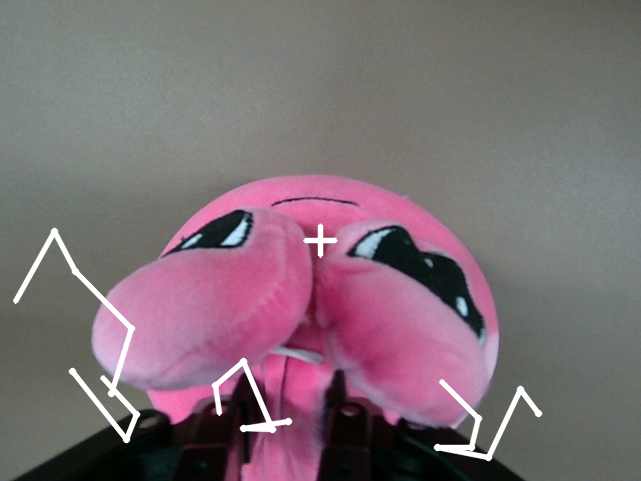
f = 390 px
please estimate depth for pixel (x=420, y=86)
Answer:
0.244 m.
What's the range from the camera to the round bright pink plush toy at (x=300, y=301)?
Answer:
0.124 m.
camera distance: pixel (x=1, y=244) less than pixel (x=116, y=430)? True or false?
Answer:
False.
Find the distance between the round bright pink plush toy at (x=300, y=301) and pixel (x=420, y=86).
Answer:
0.181 m.
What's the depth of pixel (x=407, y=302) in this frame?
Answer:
0.126 m.
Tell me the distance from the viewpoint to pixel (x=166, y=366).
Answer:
0.102 m.
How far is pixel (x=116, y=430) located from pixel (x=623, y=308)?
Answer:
0.310 m.
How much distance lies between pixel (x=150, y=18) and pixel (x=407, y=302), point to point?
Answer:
0.234 m.
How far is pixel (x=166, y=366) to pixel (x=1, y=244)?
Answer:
0.232 m.
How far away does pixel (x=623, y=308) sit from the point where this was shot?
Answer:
0.266 m.
